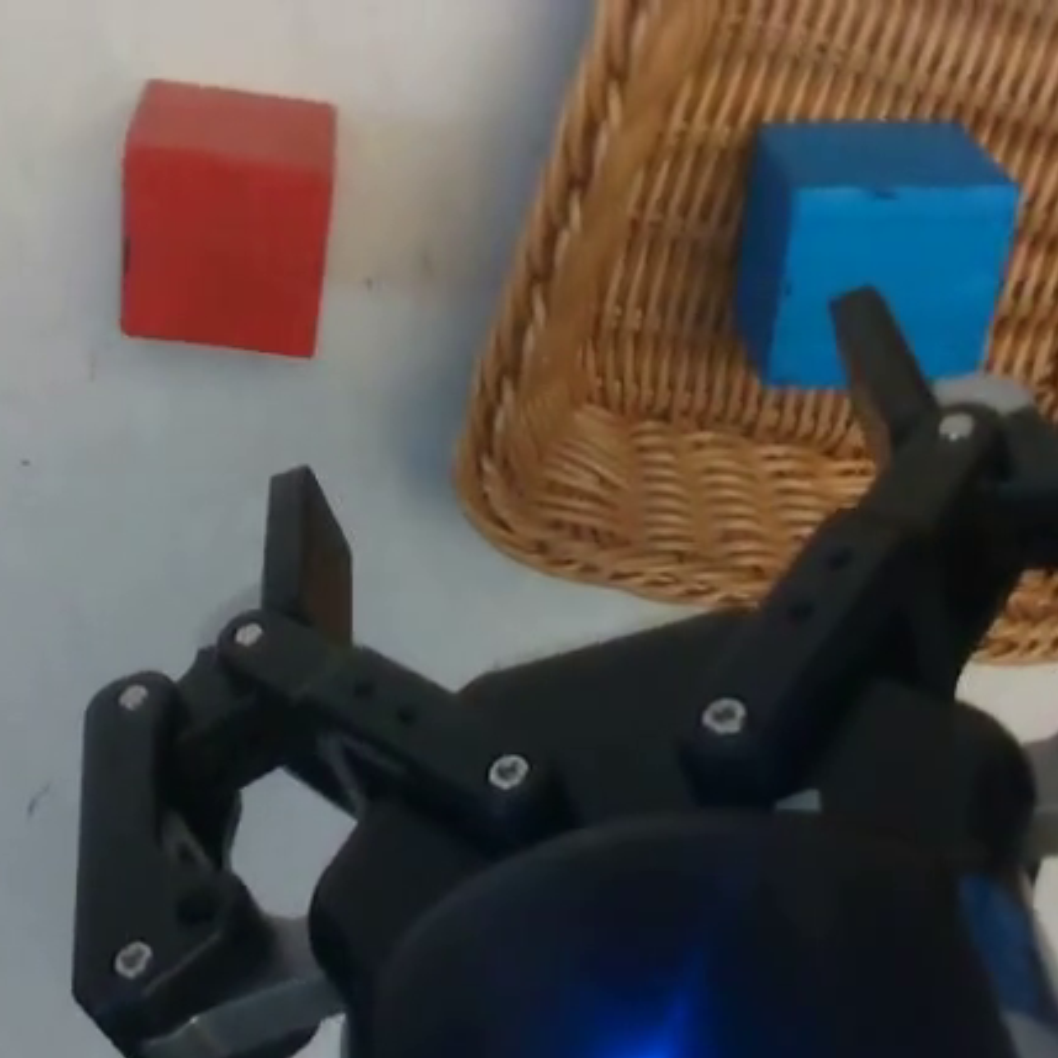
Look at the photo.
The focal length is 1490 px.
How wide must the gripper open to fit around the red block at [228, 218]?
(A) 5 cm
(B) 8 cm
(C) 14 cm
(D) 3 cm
(A)
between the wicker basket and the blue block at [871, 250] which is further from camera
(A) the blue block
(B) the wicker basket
(B)
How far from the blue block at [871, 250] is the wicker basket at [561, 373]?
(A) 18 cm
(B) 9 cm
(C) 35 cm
(B)
